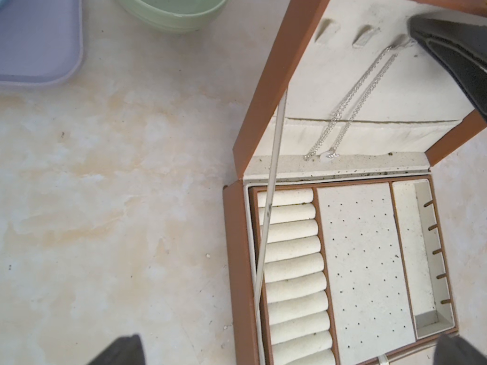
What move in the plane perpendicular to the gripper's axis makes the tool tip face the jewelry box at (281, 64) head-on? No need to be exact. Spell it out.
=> Right by zero centimetres, up by six centimetres
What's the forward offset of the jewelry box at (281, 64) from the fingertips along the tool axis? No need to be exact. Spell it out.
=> Eleven centimetres
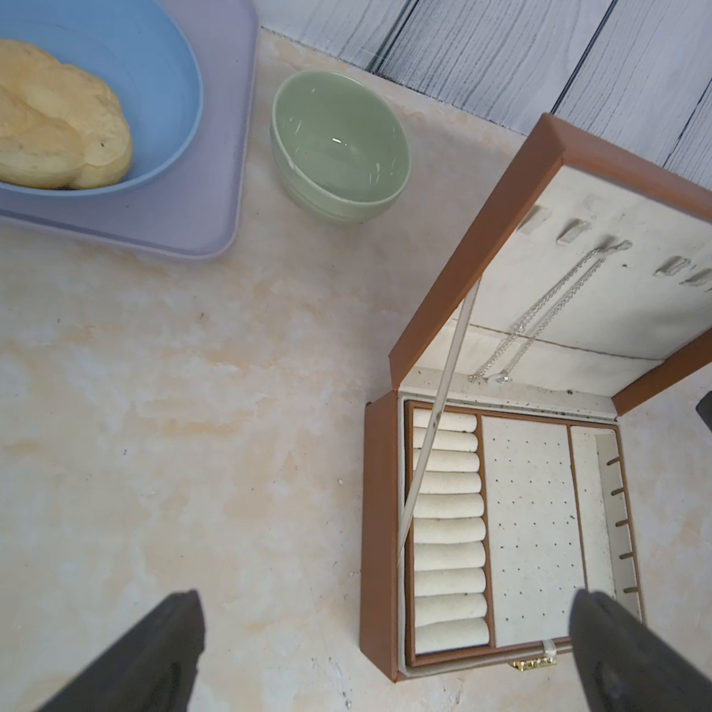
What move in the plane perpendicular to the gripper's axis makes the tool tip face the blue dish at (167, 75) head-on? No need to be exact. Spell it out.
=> Left by sixteen centimetres, up by fourteen centimetres
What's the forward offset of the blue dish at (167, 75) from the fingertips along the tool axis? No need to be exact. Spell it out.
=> Thirty-one centimetres
